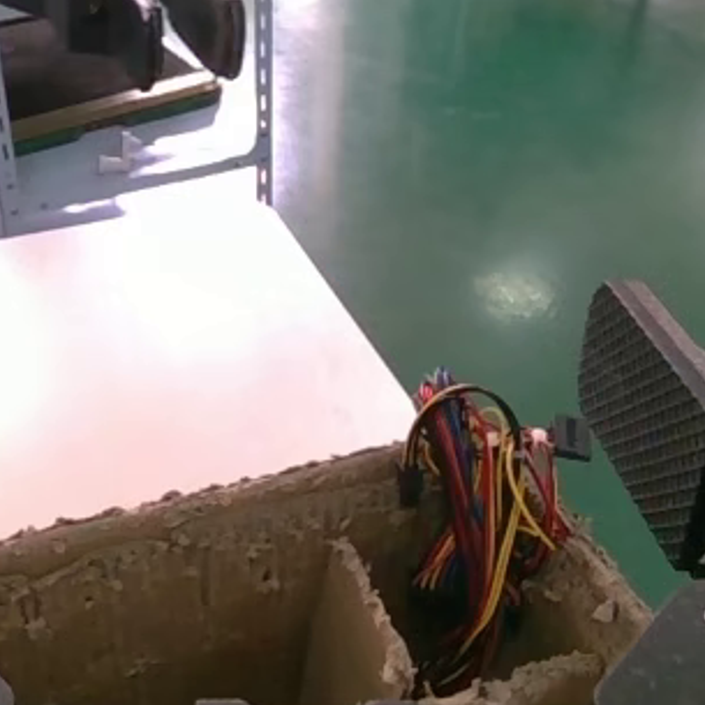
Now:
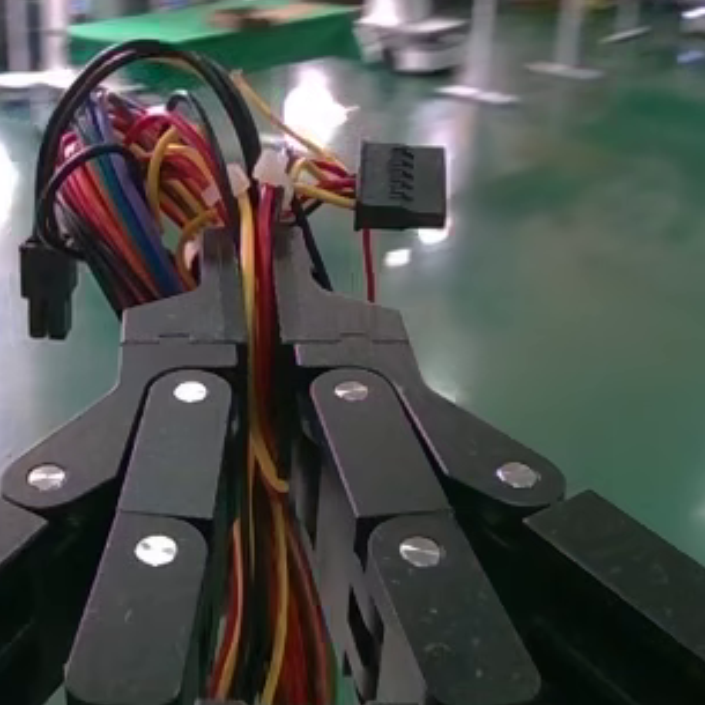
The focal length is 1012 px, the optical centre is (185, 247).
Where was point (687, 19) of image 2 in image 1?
out of view
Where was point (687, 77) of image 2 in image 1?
out of view
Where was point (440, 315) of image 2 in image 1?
out of view
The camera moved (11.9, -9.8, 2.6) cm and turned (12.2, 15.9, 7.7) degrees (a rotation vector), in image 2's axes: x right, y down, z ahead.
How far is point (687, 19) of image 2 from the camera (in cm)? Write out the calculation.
In image 1: out of view, so can't triangulate
Depth by eye: about 664.8 cm
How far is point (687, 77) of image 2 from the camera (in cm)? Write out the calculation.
In image 1: out of view, so can't triangulate
Depth by eye: about 578.0 cm
